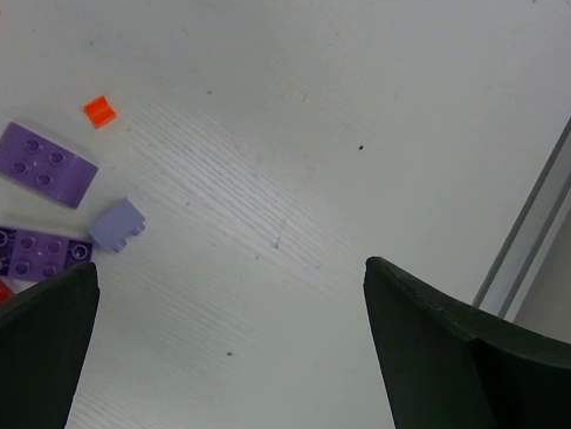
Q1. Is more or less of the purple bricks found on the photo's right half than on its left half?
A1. less

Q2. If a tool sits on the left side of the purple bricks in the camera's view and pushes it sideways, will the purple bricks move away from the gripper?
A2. no

